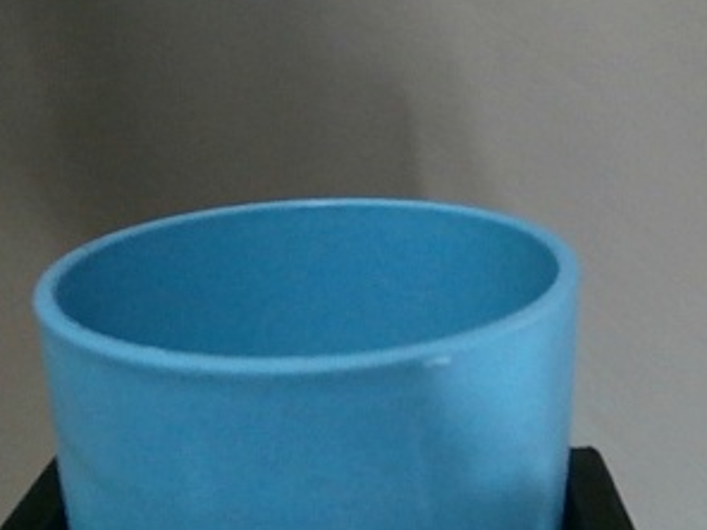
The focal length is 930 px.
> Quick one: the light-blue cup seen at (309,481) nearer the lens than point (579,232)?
yep
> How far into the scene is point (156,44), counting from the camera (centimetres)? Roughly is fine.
22 cm
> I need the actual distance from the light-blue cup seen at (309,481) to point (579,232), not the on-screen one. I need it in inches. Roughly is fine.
5 in
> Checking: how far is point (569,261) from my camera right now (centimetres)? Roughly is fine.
14 cm
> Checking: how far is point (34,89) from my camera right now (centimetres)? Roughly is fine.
23 cm
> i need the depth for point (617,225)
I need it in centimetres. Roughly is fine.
22 cm
